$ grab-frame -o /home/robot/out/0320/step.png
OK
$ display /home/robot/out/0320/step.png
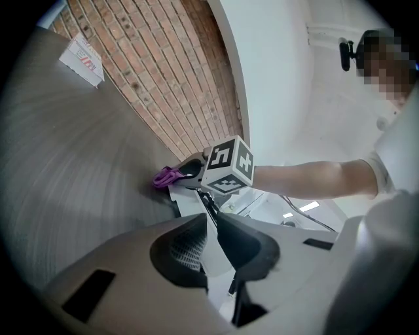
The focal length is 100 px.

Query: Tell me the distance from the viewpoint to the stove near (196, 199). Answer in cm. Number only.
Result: 25
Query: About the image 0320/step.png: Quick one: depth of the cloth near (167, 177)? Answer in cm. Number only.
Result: 24
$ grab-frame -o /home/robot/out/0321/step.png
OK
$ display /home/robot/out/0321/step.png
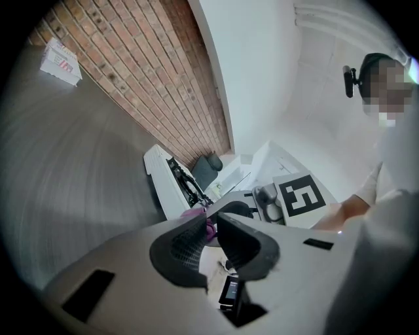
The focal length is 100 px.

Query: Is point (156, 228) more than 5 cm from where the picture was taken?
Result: Yes
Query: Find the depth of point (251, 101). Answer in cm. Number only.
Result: 94
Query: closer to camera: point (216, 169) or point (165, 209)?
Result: point (165, 209)
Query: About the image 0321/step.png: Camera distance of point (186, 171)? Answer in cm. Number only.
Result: 50
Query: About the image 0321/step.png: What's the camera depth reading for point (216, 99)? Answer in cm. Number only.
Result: 84
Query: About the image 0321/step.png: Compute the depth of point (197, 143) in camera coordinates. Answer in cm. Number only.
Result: 111
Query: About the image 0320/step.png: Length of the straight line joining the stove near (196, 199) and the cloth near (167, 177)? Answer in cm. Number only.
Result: 10
